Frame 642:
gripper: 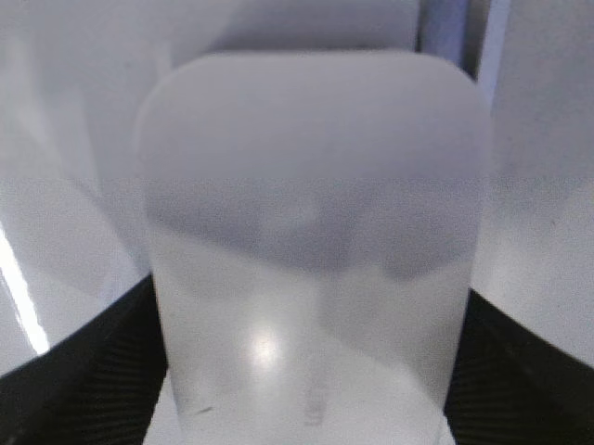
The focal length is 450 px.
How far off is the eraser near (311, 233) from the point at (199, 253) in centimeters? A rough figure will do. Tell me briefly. roughly 2 centimeters
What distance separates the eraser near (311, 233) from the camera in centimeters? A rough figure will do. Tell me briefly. 8 centimeters or so.
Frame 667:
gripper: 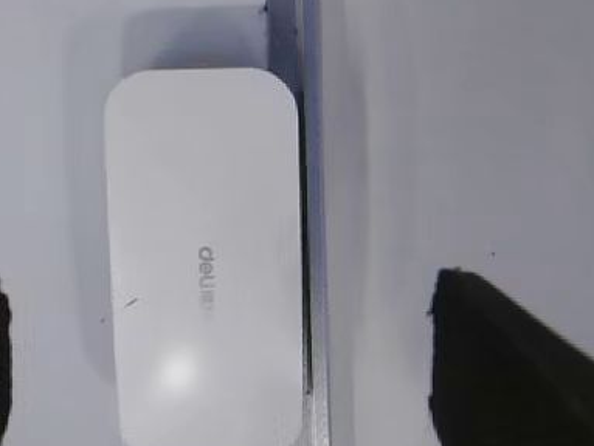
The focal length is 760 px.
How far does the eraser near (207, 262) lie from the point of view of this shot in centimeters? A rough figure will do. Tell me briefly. Close to 24 centimeters.
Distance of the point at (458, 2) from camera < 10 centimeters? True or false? false
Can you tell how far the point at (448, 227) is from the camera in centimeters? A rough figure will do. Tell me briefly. The point at (448, 227) sits about 29 centimeters away.
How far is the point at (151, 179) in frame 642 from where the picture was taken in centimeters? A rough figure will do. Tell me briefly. It's 8 centimeters away.
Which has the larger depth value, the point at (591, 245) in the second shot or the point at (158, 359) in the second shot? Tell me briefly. The point at (591, 245) in the second shot.
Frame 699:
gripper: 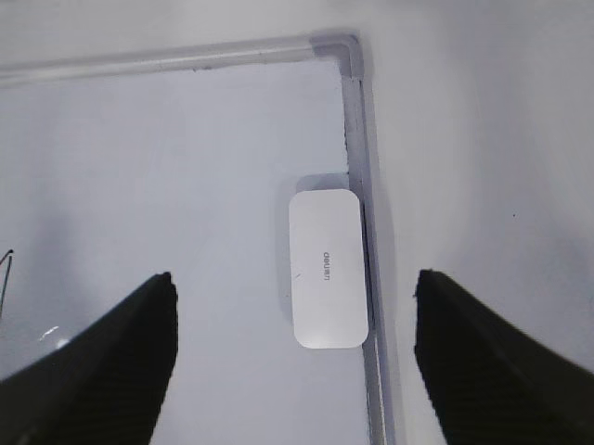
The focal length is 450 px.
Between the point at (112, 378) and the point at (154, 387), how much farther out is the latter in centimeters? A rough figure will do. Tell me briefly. By about 2 centimeters.
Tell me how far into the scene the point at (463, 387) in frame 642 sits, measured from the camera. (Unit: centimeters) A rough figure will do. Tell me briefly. Estimated at 10 centimeters.
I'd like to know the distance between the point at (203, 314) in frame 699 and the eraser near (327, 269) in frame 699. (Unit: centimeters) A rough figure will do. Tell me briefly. Around 13 centimeters, point to point.
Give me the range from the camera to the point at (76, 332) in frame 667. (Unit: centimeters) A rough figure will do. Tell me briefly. It's 27 centimeters away.
